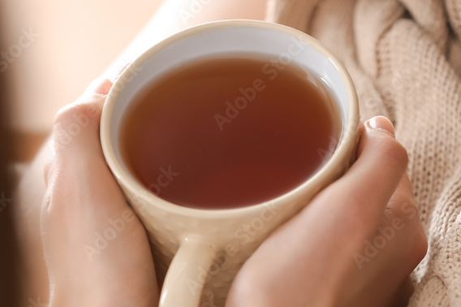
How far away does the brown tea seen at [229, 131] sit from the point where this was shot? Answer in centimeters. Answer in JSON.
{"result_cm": 33.8}
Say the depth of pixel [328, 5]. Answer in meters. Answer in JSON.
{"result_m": 0.457}
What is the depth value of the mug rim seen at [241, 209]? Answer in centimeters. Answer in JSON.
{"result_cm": 28.4}
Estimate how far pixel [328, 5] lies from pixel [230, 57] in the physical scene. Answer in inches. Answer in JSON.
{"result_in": 5.5}
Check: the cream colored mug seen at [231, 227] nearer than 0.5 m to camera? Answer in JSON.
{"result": true}
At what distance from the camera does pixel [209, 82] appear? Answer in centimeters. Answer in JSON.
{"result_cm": 33.6}
